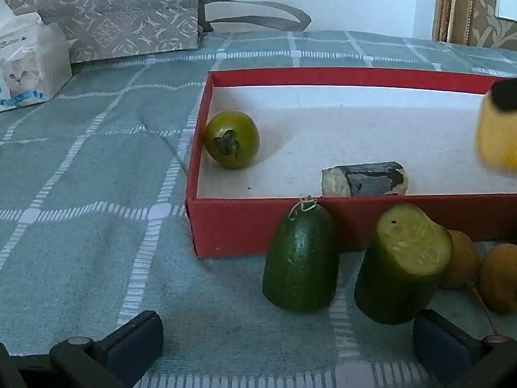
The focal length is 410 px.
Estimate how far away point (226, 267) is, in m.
0.190
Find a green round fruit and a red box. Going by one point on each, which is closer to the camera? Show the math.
Green round fruit: at (230, 138), depth ≈ 23.7 cm
Red box: at (227, 225), depth ≈ 18.1 cm
Comparison: 18.1 < 23.7
Answer: red box
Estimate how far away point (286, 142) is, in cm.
28.8
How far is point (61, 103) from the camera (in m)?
0.365
